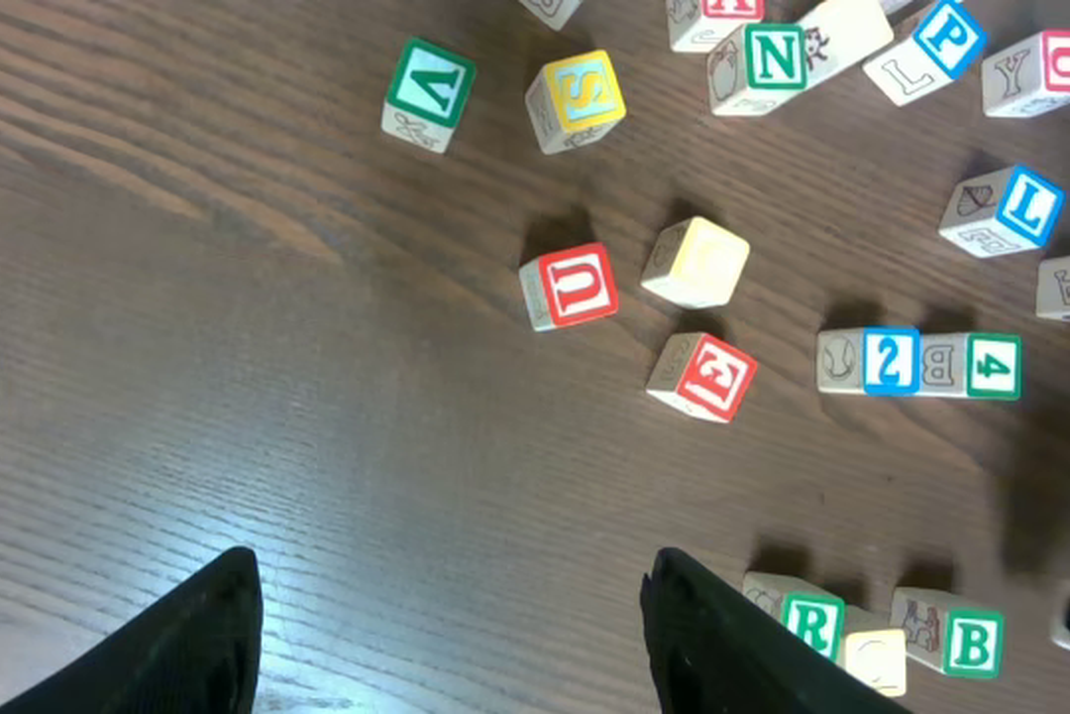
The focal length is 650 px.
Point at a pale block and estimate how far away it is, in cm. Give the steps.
Position in the image: (952, 627)
Edge pixels: (938, 671), (954, 596)
Apparent size = √((954 - 938)² + (671 - 596)²) = 77 px
Real size ≈ 3.5 cm
Distance from the camera = focal length · real size / apparent size = 650 · 3.5 / 77 = 29.5 cm
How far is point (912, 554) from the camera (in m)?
0.322
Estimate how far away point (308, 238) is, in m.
0.280
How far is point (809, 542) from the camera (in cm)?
31.4
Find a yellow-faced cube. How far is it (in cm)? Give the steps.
Position in the image: (696, 260)
Edge pixels: (656, 247), (736, 281)
Apparent size = √((736 - 656)² + (281 - 247)²) = 87 px
Real size ≈ 3.7 cm
Distance from the camera = focal length · real size / apparent size = 650 · 3.7 / 87 = 27.6 cm
